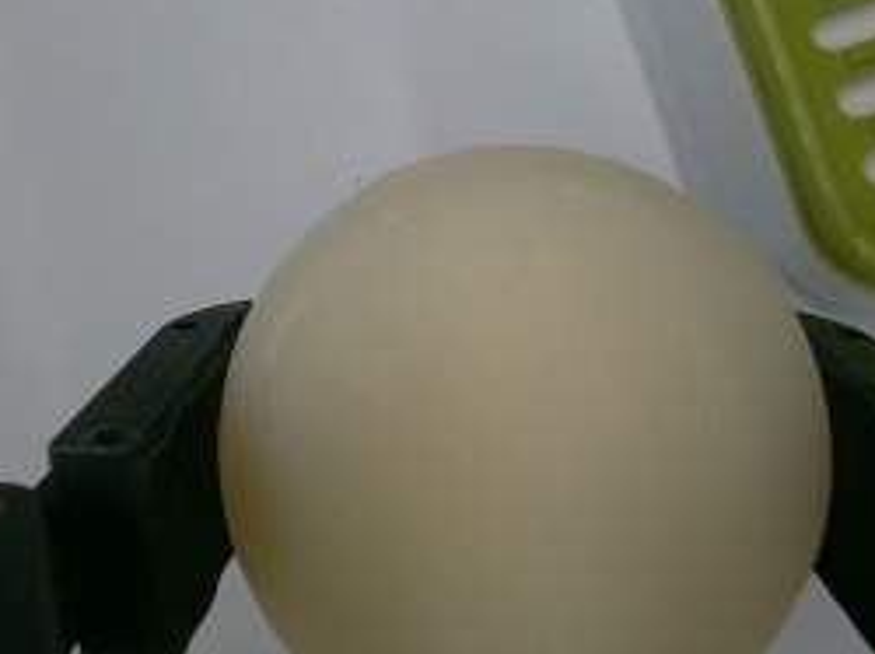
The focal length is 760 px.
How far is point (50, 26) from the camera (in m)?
0.205
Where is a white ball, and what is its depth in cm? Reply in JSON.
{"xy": [526, 459], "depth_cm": 7.0}
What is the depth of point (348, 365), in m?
0.074
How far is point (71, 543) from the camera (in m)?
0.067
